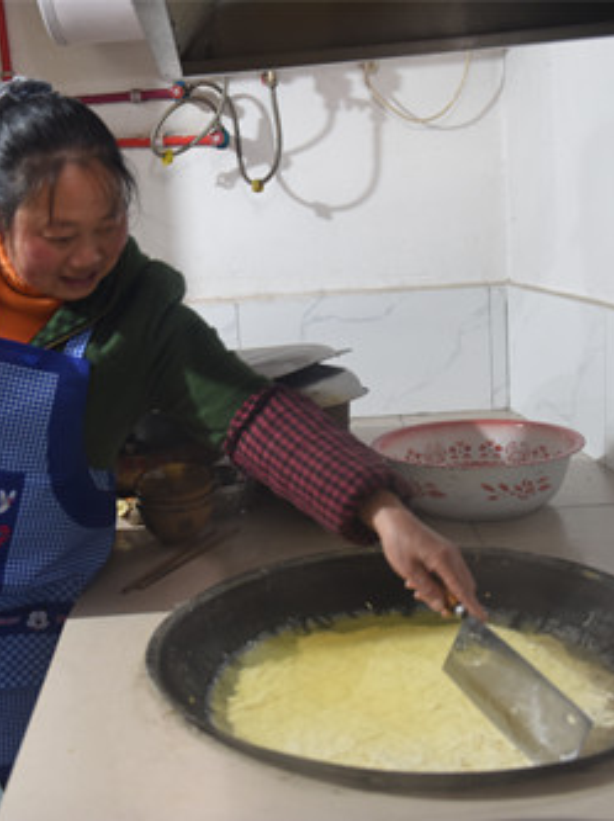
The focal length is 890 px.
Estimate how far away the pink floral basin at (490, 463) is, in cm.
123.8
